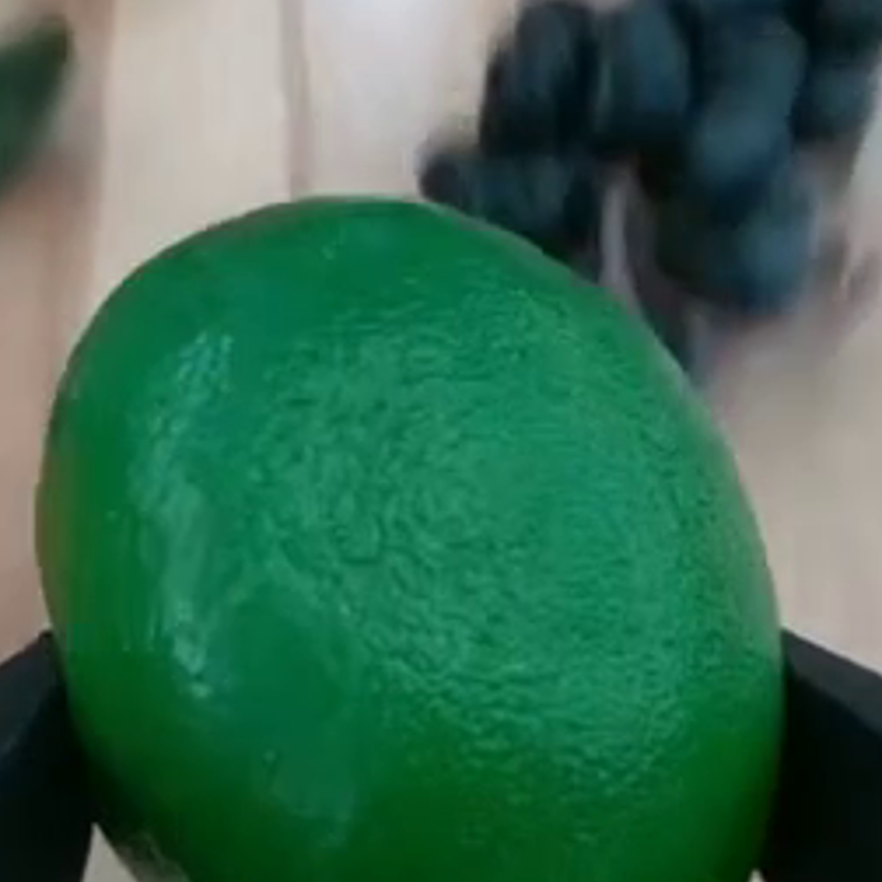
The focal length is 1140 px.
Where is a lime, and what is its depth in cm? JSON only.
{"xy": [414, 628], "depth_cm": 8.1}
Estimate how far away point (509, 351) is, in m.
0.089
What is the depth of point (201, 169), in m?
0.244
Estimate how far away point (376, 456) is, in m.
0.085
